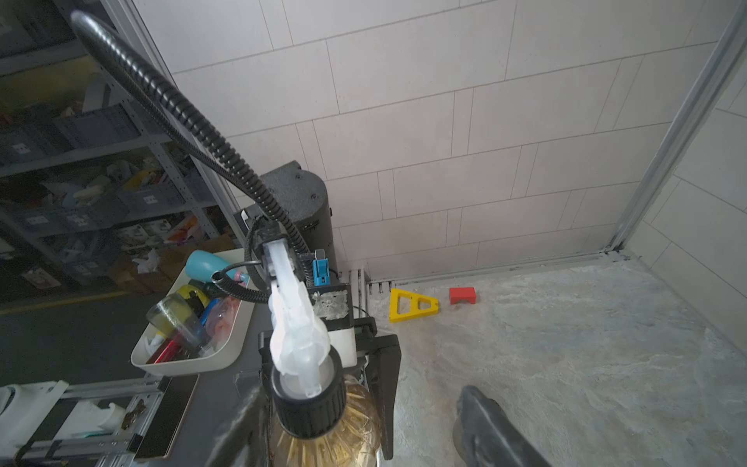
What advance is still needed to bring the fingertips level with the white plastic trigger spray nozzle? Answer in mm.
10
How much distance separates the camera from the black ribbed cap? Answer in mm.
100
With a tolerance of 12 mm, is the gripper pointed at the white plastic trigger spray nozzle? (yes/no)
no
